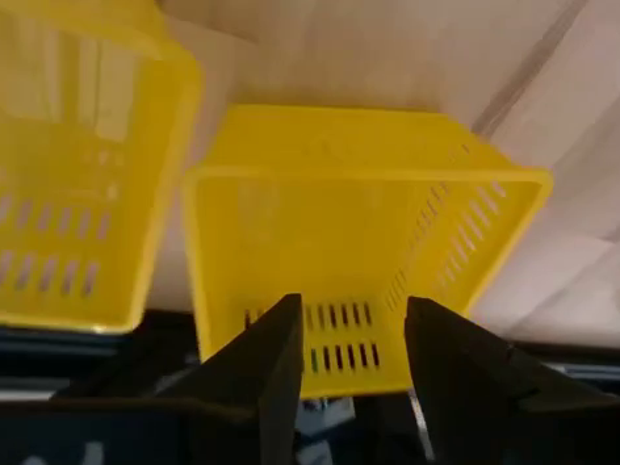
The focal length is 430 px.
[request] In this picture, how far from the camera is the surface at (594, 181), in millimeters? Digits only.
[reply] 220
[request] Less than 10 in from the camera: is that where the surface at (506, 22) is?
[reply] yes
